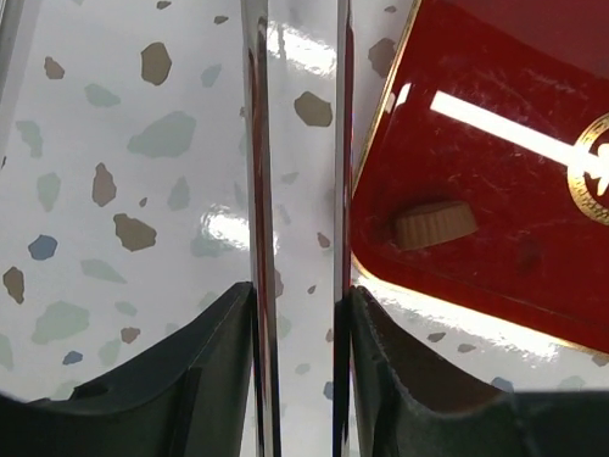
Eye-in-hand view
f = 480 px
<question>Estimate the distance from the camera to the long metal tweezers located at column 256, row 162. Answer in centimeters.</question>
<answer>The long metal tweezers located at column 256, row 162 sit about 22.6 centimeters away.</answer>
<question>how far away is the red tray located at column 538, row 65 from the camera in this shot
Answer in centimeters.</question>
<answer>It's about 20.3 centimeters away.</answer>
<question>Say which is nearer to the lens: pixel column 372, row 411 or pixel column 162, row 120.</question>
<answer>Pixel column 372, row 411 is nearer the lens.</answer>
<question>Need depth of pixel column 60, row 155 from the camera. Answer in centimeters.</question>
<answer>About 23.2 centimeters from the camera.</answer>
<question>which is deeper pixel column 358, row 3 or pixel column 524, row 369</question>
<answer>Pixel column 524, row 369 is more distant.</answer>
<question>What's the depth of pixel column 234, row 126 in this frame? Answer in centimeters.</question>
<answer>Pixel column 234, row 126 sits about 22.2 centimeters away.</answer>
<question>What distance separates pixel column 56, row 81 from the camera? Answer in centimeters.</question>
<answer>22.4 centimeters.</answer>
